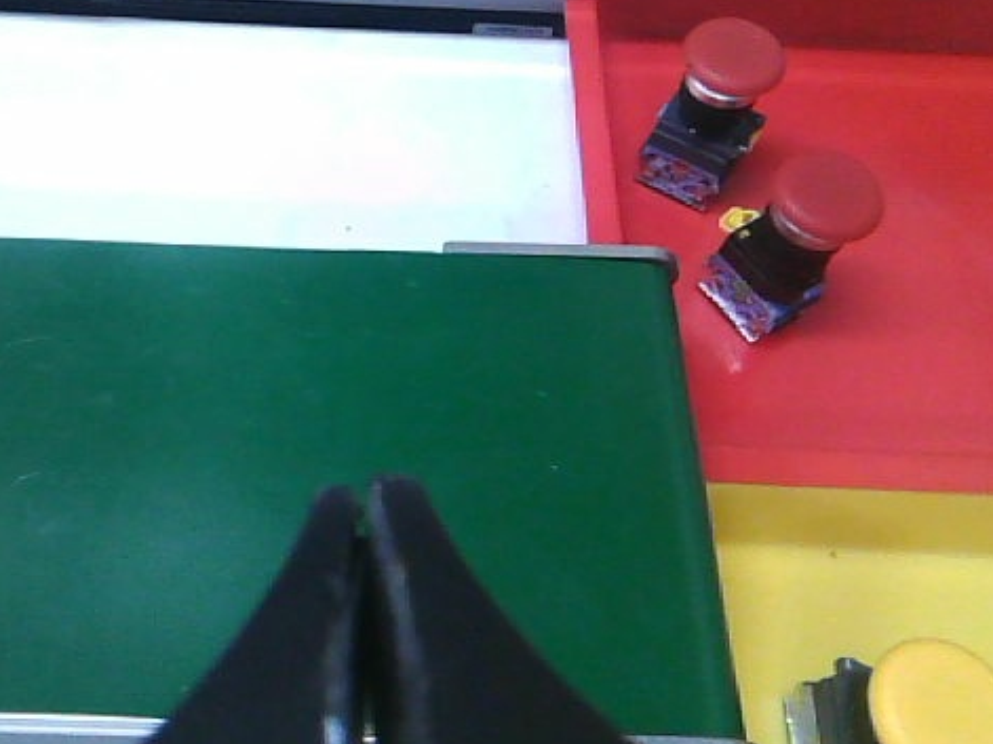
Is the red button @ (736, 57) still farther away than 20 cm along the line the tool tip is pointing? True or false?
true
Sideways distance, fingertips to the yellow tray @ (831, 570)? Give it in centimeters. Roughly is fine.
16 cm to the right
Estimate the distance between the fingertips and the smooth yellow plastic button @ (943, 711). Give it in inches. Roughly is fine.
about 9 in
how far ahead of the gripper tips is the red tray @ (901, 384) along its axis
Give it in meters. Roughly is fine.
about 0.26 m
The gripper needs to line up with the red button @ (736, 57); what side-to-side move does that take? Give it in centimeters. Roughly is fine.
13 cm to the right
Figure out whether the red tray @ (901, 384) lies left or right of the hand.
right
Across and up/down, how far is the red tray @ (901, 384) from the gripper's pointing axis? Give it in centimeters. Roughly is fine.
20 cm to the right and 11 cm down
